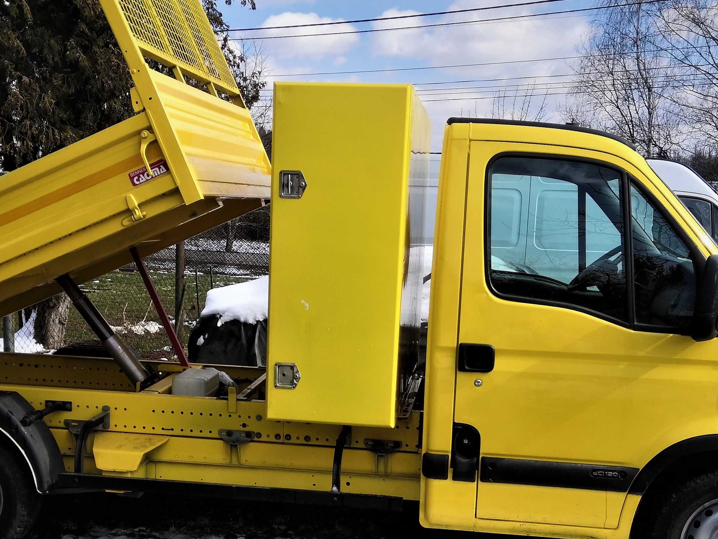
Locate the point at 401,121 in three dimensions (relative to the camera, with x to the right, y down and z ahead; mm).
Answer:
(193, -691, 4013)

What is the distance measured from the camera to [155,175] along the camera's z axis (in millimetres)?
4121

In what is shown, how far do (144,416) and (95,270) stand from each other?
4.32 ft

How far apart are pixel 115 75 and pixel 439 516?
27.1 ft

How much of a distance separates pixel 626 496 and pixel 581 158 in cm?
167

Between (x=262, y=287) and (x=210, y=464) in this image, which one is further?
(x=262, y=287)

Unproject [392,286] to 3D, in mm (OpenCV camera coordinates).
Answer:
(159, 82, 4081)

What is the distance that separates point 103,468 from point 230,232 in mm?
9952

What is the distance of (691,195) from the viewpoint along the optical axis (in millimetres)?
10679

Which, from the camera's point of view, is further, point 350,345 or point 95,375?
point 95,375

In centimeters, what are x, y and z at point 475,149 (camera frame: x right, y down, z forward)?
(57, -58, 419)

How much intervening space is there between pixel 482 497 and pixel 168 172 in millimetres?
2239

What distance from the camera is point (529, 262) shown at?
418 centimetres

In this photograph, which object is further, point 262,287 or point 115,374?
point 262,287

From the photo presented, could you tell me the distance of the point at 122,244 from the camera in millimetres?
4466

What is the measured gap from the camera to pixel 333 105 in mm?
4042

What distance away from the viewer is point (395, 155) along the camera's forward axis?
158 inches

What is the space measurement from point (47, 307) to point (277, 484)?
7401 mm

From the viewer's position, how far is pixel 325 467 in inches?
178

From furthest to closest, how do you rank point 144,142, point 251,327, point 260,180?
point 251,327, point 260,180, point 144,142

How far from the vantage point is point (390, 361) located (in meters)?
4.11

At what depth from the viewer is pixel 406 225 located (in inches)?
165

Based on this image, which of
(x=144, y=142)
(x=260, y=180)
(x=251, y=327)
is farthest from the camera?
(x=251, y=327)
